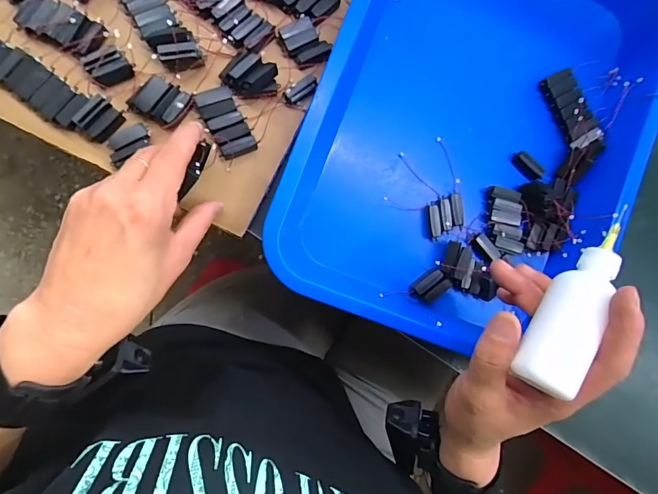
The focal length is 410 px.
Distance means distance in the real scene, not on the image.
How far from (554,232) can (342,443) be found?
0.845ft

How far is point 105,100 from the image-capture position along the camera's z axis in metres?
0.299

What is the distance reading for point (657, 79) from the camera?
0.338m

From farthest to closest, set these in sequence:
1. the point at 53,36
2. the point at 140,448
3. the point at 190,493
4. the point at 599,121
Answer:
1. the point at 599,121
2. the point at 53,36
3. the point at 140,448
4. the point at 190,493

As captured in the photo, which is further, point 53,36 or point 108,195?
point 53,36

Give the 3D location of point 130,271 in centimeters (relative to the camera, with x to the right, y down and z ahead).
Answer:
(-11.3, 1.4, 23.1)

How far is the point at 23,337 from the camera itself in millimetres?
226

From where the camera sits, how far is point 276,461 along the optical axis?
0.825 ft

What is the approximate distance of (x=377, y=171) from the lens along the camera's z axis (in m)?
0.347

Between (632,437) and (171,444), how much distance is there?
730mm

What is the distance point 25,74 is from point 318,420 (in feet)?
1.164

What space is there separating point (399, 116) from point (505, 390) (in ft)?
0.760

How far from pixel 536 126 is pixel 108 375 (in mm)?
396

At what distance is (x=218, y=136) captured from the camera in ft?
1.010

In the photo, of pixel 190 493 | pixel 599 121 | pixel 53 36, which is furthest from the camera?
pixel 599 121

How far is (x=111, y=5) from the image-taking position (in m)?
0.304

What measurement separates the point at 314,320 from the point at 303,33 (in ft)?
1.023

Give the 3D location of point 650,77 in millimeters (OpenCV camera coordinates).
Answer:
(271, -143, 342)

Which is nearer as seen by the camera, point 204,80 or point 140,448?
point 140,448

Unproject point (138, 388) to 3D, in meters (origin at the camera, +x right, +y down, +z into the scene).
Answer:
(-0.148, 0.110, 0.315)

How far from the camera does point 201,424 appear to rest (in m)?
0.249

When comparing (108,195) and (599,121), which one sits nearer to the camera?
(108,195)

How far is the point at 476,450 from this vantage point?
28.3 centimetres
